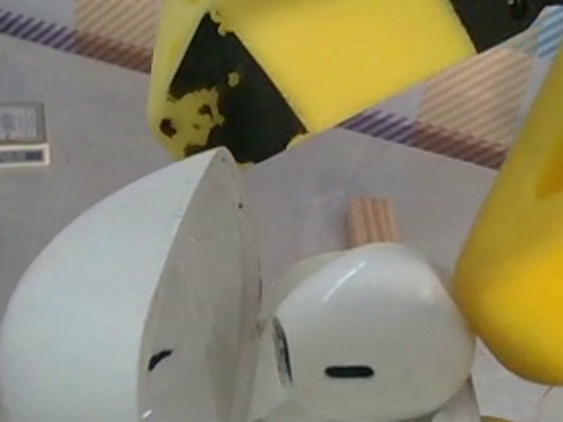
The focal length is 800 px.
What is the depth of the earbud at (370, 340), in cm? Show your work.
Actual span ≈ 1.5 cm
Edges: (283, 384), (453, 299)
Span in pixels = √((453 − 283)² + (384 − 299)²) = 190 px
Distance from the camera = focal length × actual span / span in pixels = 800 × 1.5 / 190 = 6.3 cm
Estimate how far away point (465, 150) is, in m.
0.731
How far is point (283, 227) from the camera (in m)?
0.531
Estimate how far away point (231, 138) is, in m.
0.123
